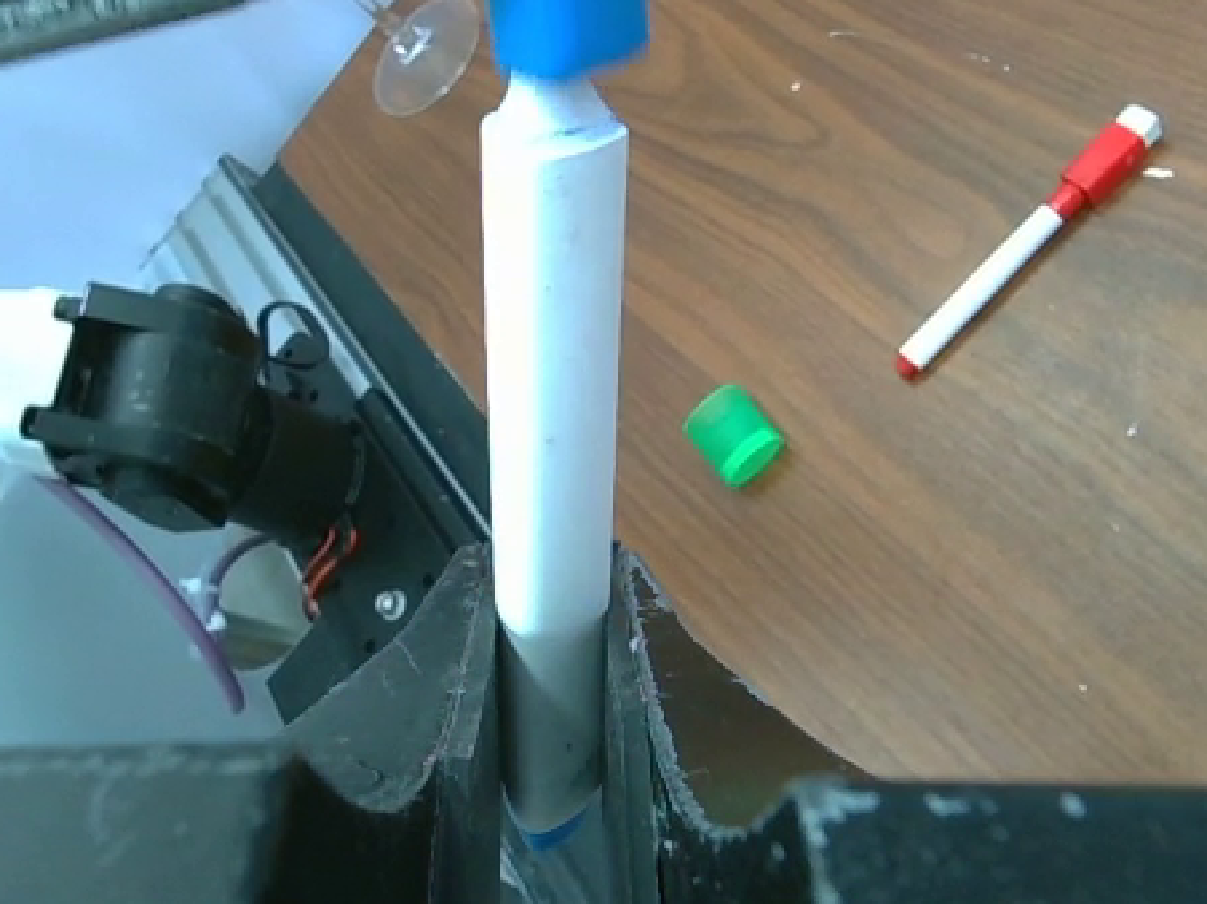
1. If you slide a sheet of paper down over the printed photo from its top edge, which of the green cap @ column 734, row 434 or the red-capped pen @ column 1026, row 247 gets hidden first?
the red-capped pen
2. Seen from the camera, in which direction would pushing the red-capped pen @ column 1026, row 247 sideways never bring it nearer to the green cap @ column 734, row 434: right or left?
right
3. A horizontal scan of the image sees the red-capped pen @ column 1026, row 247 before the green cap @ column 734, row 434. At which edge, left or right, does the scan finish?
left
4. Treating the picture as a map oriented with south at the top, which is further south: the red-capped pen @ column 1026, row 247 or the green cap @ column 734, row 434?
the red-capped pen
